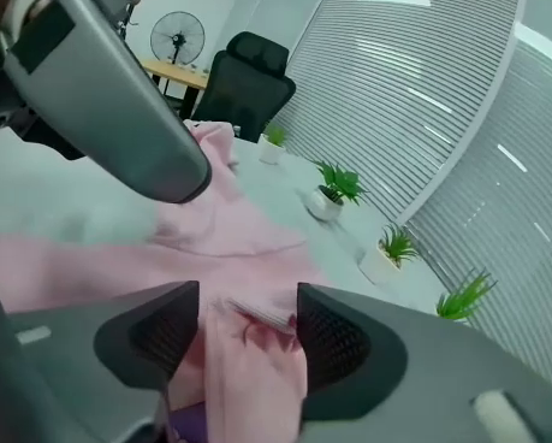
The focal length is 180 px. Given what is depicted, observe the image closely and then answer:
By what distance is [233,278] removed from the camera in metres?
0.144

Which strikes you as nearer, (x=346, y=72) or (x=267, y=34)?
(x=346, y=72)

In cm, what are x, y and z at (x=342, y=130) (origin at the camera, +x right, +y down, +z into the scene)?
(31.4, -40.4, 76.2)

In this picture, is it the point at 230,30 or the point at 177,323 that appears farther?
the point at 230,30

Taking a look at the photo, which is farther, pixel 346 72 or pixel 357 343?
pixel 346 72

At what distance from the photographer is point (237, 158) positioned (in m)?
0.330

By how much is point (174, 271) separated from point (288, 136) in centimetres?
105.1

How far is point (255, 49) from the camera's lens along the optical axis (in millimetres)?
723

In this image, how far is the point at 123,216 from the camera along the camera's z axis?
128mm

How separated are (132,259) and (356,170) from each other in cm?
80.3

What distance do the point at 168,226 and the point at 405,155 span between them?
0.760 m

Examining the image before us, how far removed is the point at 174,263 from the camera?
4.79 inches

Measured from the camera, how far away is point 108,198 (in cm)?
12.8

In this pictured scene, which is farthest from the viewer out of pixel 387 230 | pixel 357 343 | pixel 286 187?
pixel 387 230

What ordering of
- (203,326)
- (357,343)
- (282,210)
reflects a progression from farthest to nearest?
(282,210) > (203,326) > (357,343)

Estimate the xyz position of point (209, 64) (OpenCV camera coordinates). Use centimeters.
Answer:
(-99.4, -252.7, 216.1)

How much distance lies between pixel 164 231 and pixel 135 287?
0.188 ft

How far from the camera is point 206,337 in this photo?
0.345ft

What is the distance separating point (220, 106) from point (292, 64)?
56.7 cm

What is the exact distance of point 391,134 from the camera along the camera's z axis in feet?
2.005

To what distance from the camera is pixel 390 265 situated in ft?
0.789

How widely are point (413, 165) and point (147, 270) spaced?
0.777 m

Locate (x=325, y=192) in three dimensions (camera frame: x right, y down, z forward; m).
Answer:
(0.083, -0.048, 0.301)
